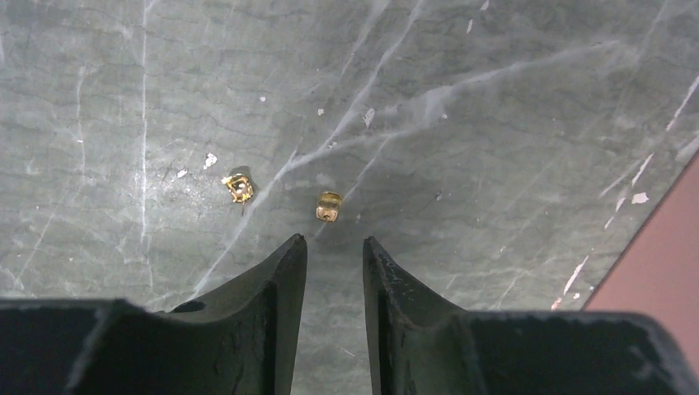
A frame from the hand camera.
- viewer distance to the surface at (196, 195): 15 cm
- the surface at (488, 244) vs the surface at (114, 159) closest: the surface at (114, 159)
- range the surface at (114, 159) to the surface at (642, 90): 23 cm
- distance from camera to the surface at (565, 175): 17 cm
- the surface at (216, 253) distance from lens: 16 cm
- the surface at (642, 90) camera distance: 16 cm
